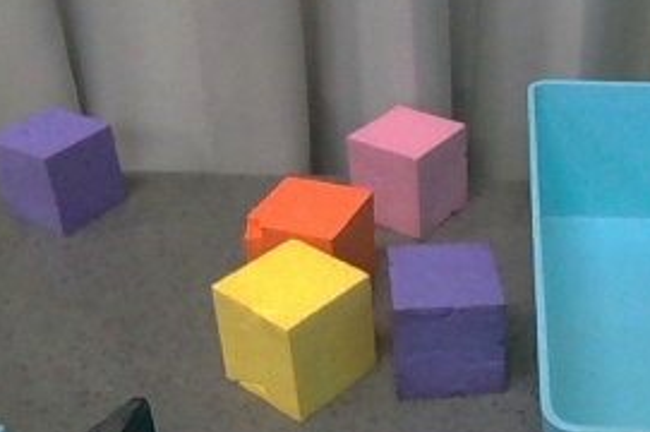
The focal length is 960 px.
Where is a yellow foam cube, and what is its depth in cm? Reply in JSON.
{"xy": [293, 308], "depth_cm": 47.5}
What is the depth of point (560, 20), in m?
0.69
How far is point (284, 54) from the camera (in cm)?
70.2
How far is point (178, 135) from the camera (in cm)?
73.4
